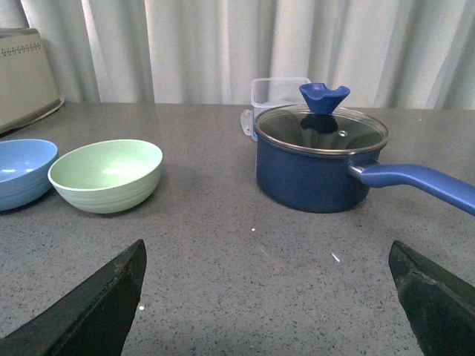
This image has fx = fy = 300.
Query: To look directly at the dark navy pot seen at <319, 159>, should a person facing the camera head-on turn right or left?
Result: Left
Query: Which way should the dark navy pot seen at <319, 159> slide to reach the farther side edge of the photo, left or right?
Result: Left
